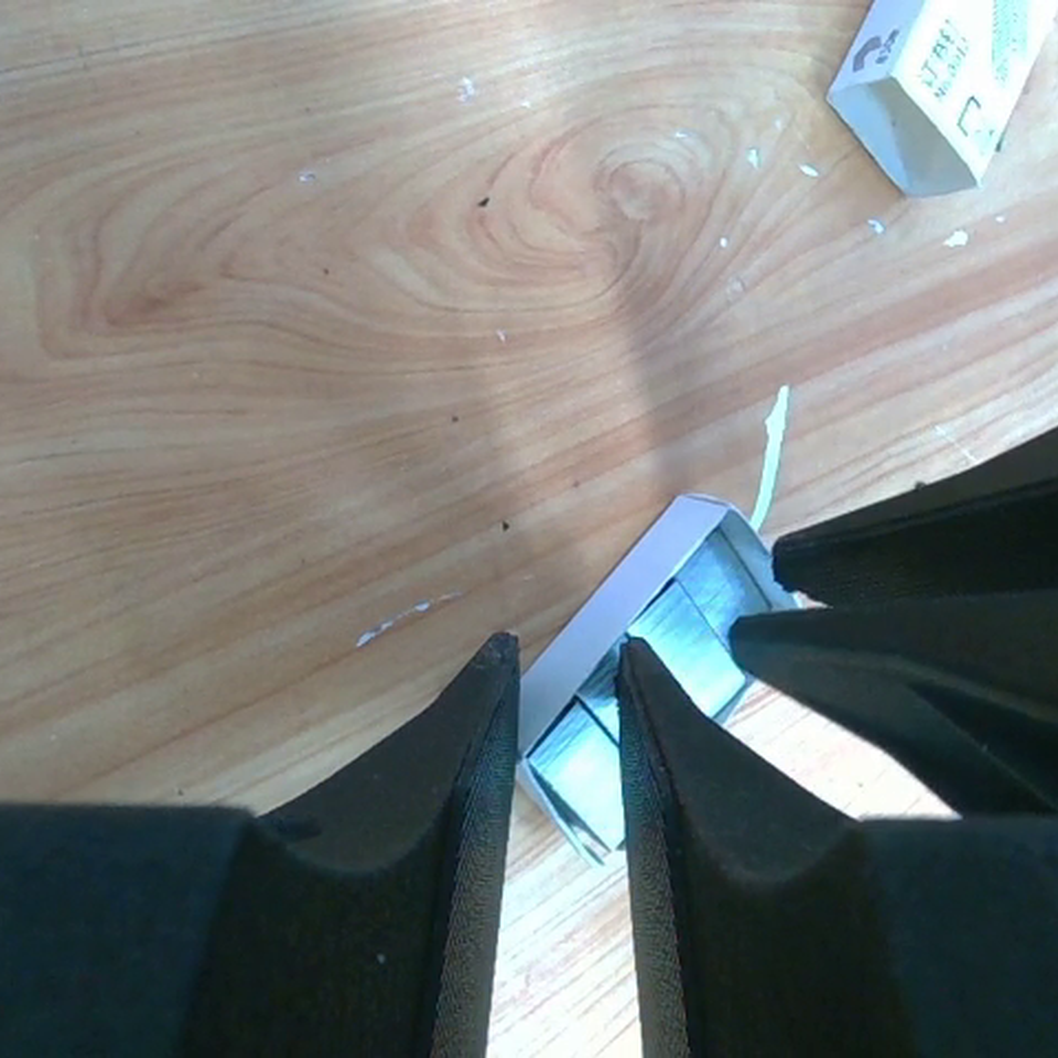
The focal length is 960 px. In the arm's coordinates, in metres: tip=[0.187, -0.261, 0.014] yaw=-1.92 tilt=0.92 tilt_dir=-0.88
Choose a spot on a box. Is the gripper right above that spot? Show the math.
Box: pixel (944, 54)
Where the gripper would land: (554, 653)
Gap right in the picture ≈ 0.070 m
Gap up in the picture ≈ 0.102 m
Picture right, in the arm's axes = (cos(yaw), sin(yaw)) = (cos(-1.92), sin(-1.92)) = (-0.342, -0.940)
Picture up, in the arm's axes = (-sin(yaw), cos(yaw)) = (0.940, -0.342)
Move = gap right × picture right + gap up × picture up = 0.070 × (-0.342, -0.940) + 0.102 × (0.940, -0.342) = (0.072, -0.101) m
New position = tip + move = (0.187, -0.261) + (0.072, -0.101) = (0.259, -0.362) m
Distance to move = √(0.072² + (-0.101)²) = 0.124 m
Lined up (within 0.02 m)? 0.124 ≥ 0.02, so no
